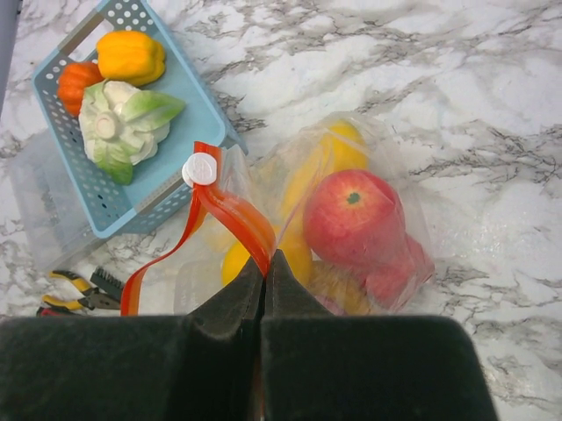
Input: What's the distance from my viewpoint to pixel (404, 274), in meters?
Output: About 0.273 meters.
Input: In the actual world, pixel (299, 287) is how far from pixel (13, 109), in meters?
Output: About 0.762 meters.
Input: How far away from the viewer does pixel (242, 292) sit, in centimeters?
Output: About 9.6 centimeters.
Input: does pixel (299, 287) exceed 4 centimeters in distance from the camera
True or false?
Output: True.
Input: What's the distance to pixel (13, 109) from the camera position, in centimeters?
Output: About 63.1 centimeters.
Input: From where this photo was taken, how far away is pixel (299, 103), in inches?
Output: About 17.3 inches.
